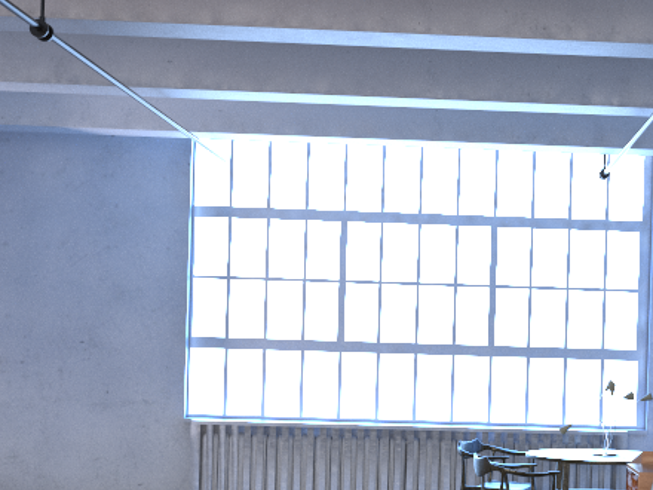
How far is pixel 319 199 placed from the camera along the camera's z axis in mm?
13578

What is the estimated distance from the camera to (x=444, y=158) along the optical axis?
44.2 feet

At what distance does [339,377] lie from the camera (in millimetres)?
13409

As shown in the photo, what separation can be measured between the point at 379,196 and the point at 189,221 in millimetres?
1904

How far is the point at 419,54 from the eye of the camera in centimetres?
986

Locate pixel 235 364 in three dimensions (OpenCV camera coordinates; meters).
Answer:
(-0.91, 1.21, 13.53)

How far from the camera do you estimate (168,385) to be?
1347cm

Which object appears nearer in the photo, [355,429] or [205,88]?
[205,88]

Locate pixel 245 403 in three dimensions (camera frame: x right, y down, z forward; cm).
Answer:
(-81, 160, 1349)

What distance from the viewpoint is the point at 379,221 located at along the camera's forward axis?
1349 cm

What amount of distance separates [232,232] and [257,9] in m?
5.84

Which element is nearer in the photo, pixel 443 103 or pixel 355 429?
pixel 443 103

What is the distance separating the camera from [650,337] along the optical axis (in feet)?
42.7

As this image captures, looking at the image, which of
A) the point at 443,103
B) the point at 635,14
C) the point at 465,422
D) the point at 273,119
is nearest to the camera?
the point at 635,14

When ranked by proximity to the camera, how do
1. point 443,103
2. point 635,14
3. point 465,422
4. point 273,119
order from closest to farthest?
point 635,14
point 443,103
point 273,119
point 465,422

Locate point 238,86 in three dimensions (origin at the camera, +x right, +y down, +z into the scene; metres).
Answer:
(-0.63, -1.14, 9.99)

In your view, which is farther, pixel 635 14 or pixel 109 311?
pixel 109 311

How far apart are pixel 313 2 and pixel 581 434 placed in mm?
6376

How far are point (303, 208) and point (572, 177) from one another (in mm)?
2744

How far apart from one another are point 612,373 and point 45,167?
603 cm

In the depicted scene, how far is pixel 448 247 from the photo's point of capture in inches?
528

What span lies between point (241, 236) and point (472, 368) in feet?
8.82

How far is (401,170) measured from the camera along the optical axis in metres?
13.5
